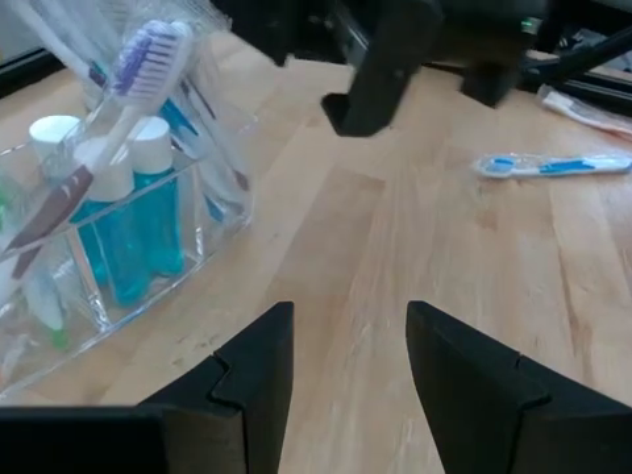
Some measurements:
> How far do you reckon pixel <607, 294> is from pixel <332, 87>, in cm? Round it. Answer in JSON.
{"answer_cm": 33}
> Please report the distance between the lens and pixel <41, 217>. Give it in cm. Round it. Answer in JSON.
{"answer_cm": 16}
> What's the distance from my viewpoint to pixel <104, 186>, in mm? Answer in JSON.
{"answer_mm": 178}
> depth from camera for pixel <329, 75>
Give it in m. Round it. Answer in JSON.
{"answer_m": 0.50}
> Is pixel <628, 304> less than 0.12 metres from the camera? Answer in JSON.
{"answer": false}
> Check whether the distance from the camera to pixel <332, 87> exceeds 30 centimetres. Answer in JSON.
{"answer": true}
